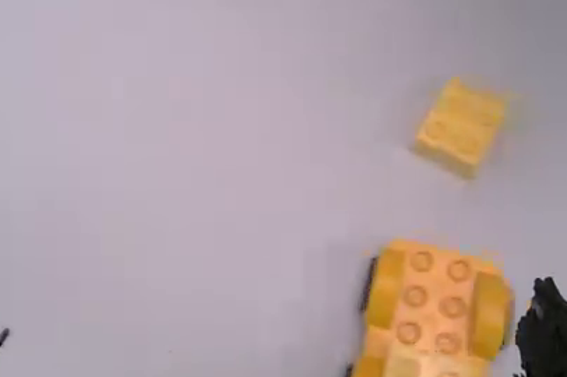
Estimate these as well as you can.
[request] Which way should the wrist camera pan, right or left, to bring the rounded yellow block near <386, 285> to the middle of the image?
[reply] right
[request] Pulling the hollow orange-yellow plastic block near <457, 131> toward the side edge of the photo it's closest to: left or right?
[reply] right
